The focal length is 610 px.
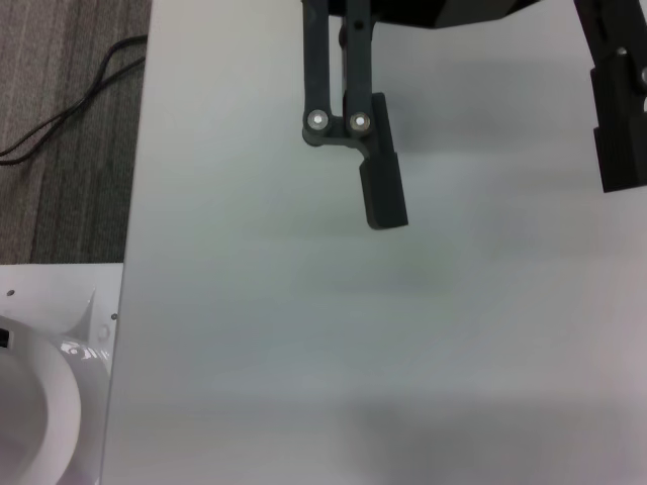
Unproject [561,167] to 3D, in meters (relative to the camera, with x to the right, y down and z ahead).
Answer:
(0.087, -0.029, 0.233)

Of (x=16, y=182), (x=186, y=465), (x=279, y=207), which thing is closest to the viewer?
(x=186, y=465)

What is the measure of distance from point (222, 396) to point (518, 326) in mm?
106

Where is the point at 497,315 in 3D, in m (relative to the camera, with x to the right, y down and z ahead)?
(0.059, 0.025, 0.216)

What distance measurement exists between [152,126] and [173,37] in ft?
0.14

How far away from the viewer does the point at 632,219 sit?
224 millimetres

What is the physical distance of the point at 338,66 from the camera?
25.2 centimetres

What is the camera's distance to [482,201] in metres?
0.23

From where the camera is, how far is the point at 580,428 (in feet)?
0.67

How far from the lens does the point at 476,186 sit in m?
0.23

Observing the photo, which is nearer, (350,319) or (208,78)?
(350,319)

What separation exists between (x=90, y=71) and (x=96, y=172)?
0.828 ft

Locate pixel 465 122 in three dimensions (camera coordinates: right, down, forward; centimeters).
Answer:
(5.3, -4.8, 24.2)

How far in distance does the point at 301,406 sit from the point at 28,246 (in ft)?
4.07

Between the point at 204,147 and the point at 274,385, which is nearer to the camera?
the point at 274,385

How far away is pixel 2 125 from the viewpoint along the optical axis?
1379 millimetres

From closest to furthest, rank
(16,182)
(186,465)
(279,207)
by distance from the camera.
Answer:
(186,465), (279,207), (16,182)

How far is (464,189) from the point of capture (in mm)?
233

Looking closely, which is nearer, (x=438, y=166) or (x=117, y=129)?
(x=438, y=166)

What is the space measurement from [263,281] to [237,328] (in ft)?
0.07

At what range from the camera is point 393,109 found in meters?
0.25

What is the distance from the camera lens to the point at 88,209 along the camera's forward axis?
4.234 feet

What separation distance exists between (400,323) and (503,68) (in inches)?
4.45
